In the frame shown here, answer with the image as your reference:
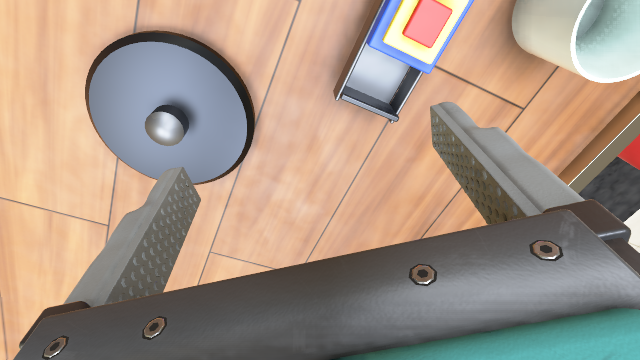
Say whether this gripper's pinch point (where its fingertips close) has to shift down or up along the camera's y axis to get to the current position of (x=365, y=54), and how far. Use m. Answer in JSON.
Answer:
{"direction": "up", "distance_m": 0.106}

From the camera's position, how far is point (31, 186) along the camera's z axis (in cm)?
39.0

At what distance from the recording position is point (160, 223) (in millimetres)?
125

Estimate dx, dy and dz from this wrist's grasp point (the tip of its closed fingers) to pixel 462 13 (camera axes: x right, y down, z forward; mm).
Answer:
(116, -118, 109)

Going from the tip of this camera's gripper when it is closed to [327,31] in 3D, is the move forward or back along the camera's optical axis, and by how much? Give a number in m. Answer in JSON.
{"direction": "forward", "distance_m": 0.160}

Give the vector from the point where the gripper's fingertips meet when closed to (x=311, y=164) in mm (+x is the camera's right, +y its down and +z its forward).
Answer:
(-4, -7, 238)

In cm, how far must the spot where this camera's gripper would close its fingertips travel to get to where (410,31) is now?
16.0

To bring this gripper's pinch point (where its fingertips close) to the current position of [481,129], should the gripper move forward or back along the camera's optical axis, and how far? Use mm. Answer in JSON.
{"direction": "back", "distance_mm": 37}

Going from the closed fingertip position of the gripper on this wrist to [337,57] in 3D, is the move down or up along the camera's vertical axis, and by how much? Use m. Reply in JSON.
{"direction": "up", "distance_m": 0.108}

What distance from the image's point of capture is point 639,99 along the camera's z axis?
1.164 feet

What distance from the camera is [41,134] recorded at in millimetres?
355

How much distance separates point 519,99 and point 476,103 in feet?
0.15

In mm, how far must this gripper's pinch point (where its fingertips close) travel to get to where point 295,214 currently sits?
285

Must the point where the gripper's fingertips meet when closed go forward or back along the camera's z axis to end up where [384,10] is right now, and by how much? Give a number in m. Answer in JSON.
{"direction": "forward", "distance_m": 0.107}

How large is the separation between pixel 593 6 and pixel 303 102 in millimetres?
280

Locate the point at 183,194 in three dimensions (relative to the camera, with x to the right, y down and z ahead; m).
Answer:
(-0.059, 0.006, 0.145)

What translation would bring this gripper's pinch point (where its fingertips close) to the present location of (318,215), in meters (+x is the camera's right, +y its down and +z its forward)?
(0.004, 0.057, 0.281)

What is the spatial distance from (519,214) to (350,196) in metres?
0.34

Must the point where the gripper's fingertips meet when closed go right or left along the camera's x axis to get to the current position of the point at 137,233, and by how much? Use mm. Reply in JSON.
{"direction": "left", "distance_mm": 57}

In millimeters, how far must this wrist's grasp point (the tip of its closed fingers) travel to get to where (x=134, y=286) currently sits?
83
